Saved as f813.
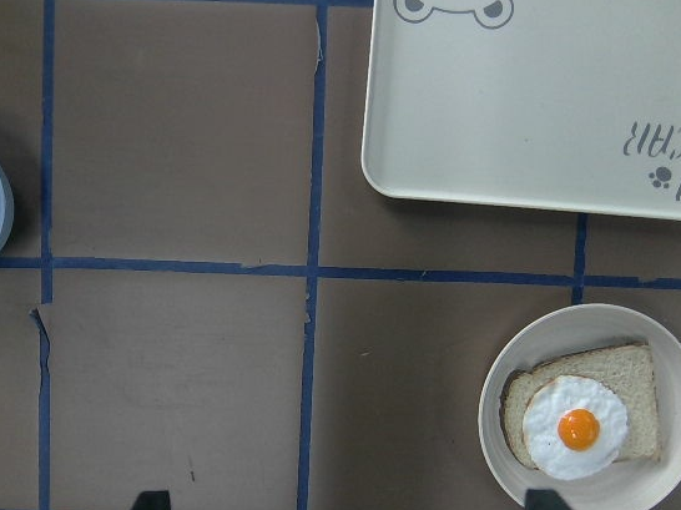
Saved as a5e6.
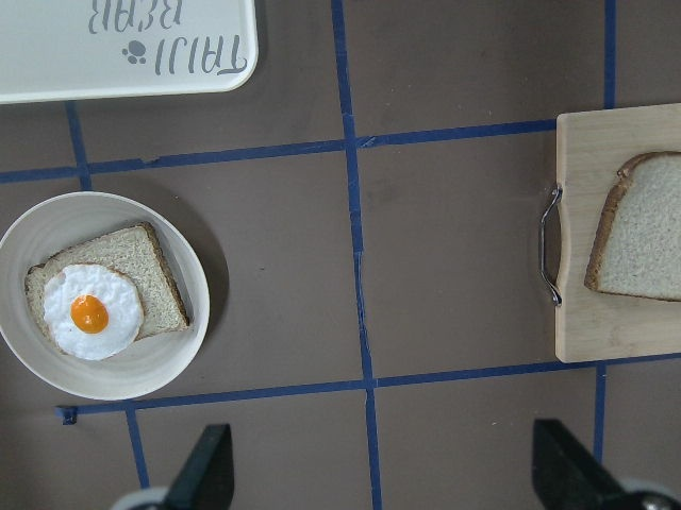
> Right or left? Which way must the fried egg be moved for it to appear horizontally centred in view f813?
left
